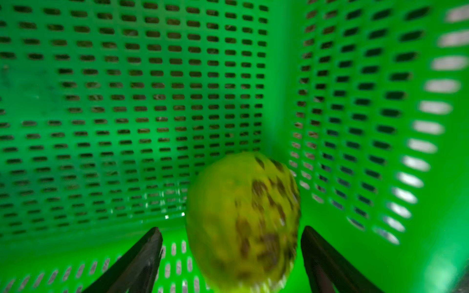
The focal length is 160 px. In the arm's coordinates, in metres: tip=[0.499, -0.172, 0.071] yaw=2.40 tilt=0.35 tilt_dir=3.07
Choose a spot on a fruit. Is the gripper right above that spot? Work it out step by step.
Fruit: at (243, 214)
Where the gripper would land: (215, 191)
Offset right in the image ~ 0.003 m
Offset up in the image ~ 0.022 m (measured parallel to the ground, though from here the point appears below the landing spot)
Image right, in the arm's axes = (cos(yaw), sin(yaw)) = (cos(2.40), sin(2.40)) = (-0.737, 0.675)
Image up, in the arm's axes = (-sin(yaw), cos(yaw)) = (-0.675, -0.737)
Move = offset right * image right + offset up * image up = 0.003 * (-0.737, 0.675) + 0.022 * (-0.675, -0.737) = (-0.017, -0.014) m
Target = tip + move = (0.499, -0.172) + (-0.017, -0.014) = (0.482, -0.186) m
Length of the move = sqrt((-0.017)**2 + (-0.014)**2) = 0.022 m
Lined up (within 0.02 m)? 0.022 >= 0.02, so no
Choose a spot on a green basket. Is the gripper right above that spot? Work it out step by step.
Green basket: at (142, 88)
Where the gripper would land: (215, 191)
Offset right in the image ~ -0.045 m
Offset up in the image ~ 0.078 m
Image right, in the arm's axes = (cos(yaw), sin(yaw)) = (cos(2.40), sin(2.40)) = (-0.737, 0.675)
Image up, in the arm's axes = (-sin(yaw), cos(yaw)) = (-0.675, -0.737)
Move = offset right * image right + offset up * image up = -0.045 * (-0.737, 0.675) + 0.078 * (-0.675, -0.737) = (-0.019, -0.088) m
Target = tip + move = (0.499, -0.172) + (-0.019, -0.088) = (0.480, -0.260) m
Length of the move = sqrt((-0.019)**2 + (-0.088)**2) = 0.090 m
Lined up (within 0.02 m)? 0.090 >= 0.02, so no
